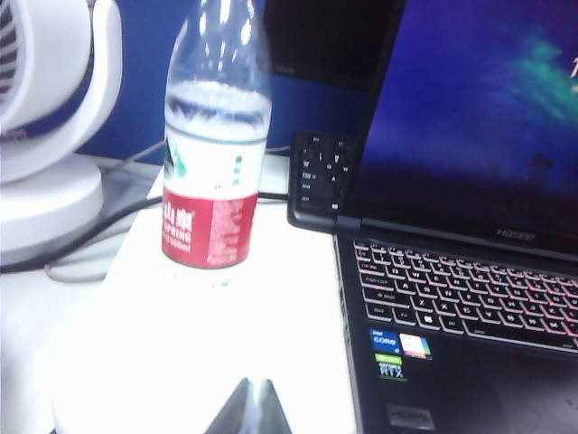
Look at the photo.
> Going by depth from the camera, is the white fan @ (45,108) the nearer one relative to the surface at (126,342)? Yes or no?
No.
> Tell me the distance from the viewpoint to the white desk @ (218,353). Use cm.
About 26.0 centimetres.
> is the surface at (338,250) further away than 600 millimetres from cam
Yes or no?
No.
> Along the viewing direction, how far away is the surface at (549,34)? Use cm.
About 32.5 centimetres.
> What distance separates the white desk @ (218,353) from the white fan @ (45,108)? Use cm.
About 26.2 centimetres.
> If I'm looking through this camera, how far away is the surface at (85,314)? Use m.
About 0.332 metres.
